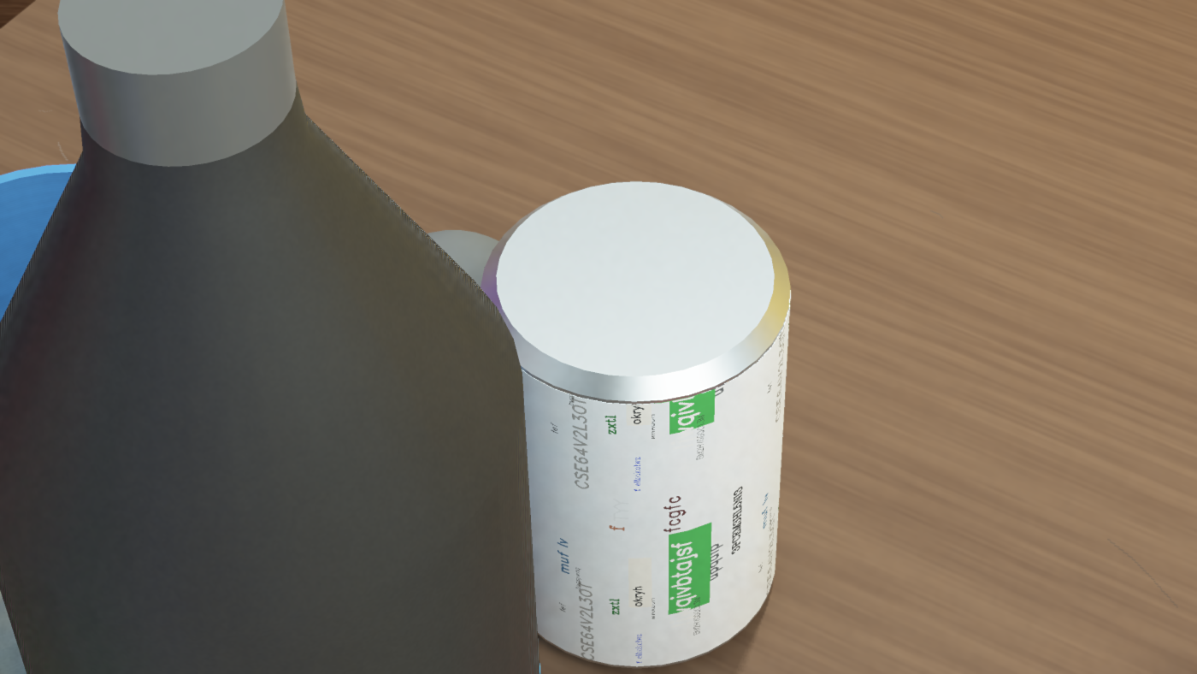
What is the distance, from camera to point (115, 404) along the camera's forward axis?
338 mm

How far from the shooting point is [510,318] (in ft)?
1.84

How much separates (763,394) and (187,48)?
0.28m

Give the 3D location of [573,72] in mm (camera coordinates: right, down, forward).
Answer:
(-8, -88, 794)

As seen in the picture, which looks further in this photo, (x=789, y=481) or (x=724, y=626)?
(x=789, y=481)

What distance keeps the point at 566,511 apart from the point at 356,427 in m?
0.24

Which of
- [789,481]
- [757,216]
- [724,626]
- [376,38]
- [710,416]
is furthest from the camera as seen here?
[376,38]

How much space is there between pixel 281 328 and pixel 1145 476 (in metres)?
0.39

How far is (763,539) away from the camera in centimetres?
61.1

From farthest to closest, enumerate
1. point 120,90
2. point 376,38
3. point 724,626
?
point 376,38 → point 724,626 → point 120,90

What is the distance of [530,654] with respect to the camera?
0.41 metres

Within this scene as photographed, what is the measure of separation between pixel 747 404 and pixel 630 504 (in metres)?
0.04

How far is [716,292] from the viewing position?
56.5 centimetres

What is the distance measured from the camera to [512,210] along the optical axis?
0.75 metres

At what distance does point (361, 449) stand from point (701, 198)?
25.5 centimetres

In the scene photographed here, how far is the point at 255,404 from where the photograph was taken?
337 millimetres

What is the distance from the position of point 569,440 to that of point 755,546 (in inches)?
2.83

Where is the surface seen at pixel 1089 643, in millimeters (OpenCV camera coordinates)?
(129, 80, 628)

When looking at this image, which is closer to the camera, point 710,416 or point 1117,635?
point 710,416

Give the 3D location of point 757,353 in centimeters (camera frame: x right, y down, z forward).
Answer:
(3.7, 0.4, 55.6)

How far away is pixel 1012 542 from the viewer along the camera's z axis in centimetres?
65.2

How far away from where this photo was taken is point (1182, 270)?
28.51 inches

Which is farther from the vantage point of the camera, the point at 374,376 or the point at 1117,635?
the point at 1117,635
